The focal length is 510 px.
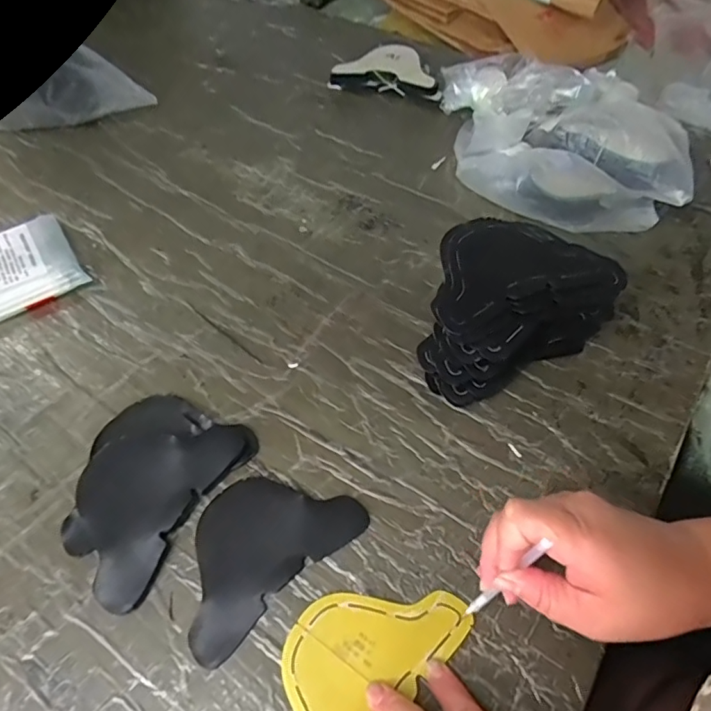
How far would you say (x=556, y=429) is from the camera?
410mm

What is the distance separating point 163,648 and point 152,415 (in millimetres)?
168

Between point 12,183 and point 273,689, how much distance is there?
0.60 metres

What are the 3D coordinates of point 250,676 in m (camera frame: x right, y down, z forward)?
(-0.066, 0.203, 0.324)

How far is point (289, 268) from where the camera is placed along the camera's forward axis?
20.37 inches

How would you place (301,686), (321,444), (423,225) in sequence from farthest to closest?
1. (423,225)
2. (321,444)
3. (301,686)

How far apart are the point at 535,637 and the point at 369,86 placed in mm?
636

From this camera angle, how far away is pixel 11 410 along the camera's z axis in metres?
0.44

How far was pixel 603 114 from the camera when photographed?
52.4 cm

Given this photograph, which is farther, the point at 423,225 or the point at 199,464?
the point at 423,225

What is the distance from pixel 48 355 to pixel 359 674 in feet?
1.22

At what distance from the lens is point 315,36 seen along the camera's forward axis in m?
0.73

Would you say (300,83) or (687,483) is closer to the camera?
(687,483)

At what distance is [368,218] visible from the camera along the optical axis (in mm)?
556

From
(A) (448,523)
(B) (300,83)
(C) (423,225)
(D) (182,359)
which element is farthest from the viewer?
(B) (300,83)

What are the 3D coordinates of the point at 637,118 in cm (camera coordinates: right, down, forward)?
(28.1, -23.6, 51.2)

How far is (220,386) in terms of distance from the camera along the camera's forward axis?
44.6 cm

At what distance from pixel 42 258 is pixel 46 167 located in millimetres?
176

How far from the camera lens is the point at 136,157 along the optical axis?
61.5 cm

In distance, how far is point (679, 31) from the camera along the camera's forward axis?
75.9 centimetres

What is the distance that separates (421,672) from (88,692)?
8.24 inches

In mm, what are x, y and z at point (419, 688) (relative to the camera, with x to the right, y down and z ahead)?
(40, 205, 316)

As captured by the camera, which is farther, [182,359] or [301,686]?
[182,359]
